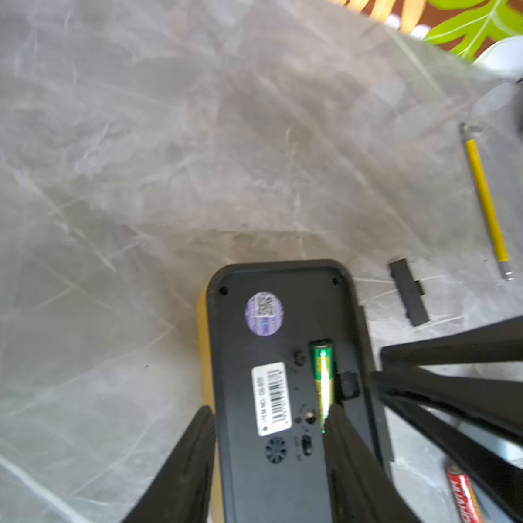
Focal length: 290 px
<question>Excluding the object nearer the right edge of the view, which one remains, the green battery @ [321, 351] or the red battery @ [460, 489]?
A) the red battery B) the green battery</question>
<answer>B) the green battery</answer>
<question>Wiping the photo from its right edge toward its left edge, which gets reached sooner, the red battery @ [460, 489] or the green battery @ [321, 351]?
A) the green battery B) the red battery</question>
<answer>B) the red battery</answer>
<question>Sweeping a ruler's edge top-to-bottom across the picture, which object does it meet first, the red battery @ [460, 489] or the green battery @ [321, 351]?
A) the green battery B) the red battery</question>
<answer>A) the green battery</answer>
